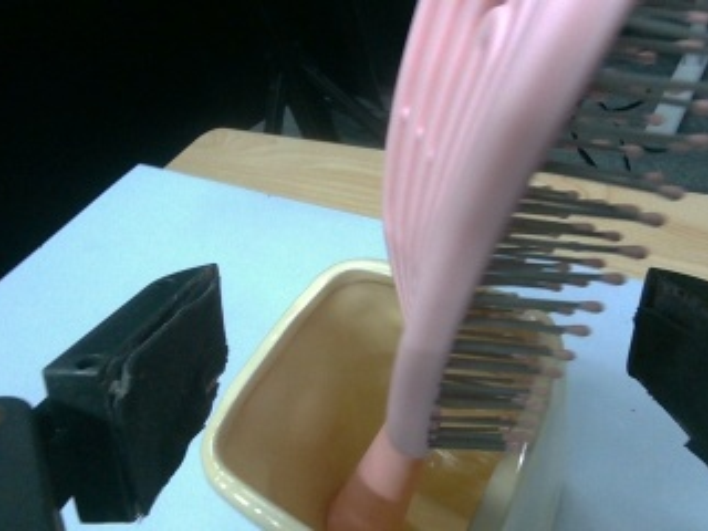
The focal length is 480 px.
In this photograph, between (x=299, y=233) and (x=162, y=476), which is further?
(x=299, y=233)

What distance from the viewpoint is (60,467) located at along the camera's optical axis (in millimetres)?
65

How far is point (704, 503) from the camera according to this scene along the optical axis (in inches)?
6.90

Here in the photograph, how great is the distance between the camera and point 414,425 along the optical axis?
0.088 meters

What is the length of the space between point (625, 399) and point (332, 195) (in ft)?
0.888

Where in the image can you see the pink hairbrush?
(474, 211)

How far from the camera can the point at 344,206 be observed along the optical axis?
395 mm

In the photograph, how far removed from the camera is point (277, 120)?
1.423 m

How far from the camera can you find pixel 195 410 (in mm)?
84

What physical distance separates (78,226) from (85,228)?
1.1 centimetres

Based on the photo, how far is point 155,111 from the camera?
1.213 meters

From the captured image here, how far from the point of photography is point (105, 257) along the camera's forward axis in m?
0.416

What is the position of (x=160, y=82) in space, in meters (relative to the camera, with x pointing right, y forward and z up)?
(-0.475, 1.202, 0.450)

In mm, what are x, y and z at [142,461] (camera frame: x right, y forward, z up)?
(-29, 68, -27)

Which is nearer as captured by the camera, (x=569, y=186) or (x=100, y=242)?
(x=569, y=186)

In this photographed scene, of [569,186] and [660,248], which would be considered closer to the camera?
[660,248]

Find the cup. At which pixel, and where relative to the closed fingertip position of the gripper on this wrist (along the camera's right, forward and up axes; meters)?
(288,443), offset (-0.036, 0.048, -0.052)

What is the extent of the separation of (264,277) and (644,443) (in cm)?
24.2

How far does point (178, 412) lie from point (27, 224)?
1192 millimetres
